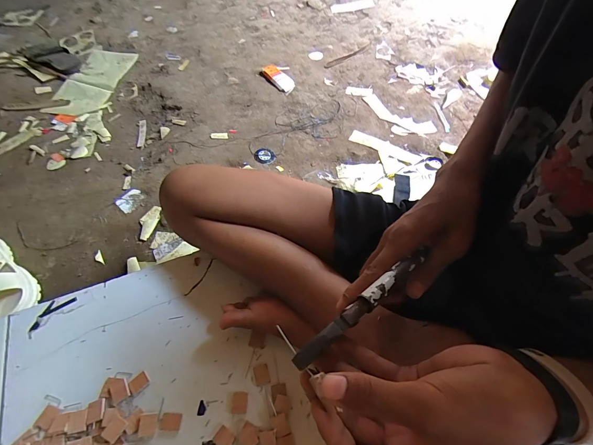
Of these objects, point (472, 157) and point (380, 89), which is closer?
point (472, 157)

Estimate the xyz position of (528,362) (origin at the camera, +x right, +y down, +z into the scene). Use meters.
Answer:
(0.148, 0.090, 0.193)

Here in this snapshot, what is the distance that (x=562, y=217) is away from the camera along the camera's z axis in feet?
0.708

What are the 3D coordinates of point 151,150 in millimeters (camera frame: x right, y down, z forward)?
(-411, -204, 868)

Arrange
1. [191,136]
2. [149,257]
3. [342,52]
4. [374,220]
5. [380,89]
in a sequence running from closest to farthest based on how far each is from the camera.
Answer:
[374,220], [149,257], [191,136], [380,89], [342,52]

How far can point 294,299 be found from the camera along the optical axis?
1.331ft

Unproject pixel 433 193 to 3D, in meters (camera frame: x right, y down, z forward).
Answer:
(0.137, -0.030, 0.304)

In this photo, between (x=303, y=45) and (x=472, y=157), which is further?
(x=303, y=45)

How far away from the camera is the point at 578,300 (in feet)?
0.763

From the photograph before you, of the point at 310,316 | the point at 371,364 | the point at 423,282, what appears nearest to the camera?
the point at 371,364

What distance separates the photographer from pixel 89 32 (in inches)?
46.71

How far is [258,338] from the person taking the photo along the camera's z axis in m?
0.449

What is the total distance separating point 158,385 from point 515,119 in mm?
503

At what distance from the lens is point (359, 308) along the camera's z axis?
0.243 meters

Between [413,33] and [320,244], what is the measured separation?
3.441 ft

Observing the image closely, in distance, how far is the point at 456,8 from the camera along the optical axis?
1168 millimetres

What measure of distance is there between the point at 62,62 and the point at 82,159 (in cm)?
50.5

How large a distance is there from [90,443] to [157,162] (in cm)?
63.7

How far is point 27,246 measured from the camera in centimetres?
66.6

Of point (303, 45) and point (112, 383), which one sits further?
point (303, 45)

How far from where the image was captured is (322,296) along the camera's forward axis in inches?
15.75

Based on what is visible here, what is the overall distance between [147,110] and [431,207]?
0.952 meters

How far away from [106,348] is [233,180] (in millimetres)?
303
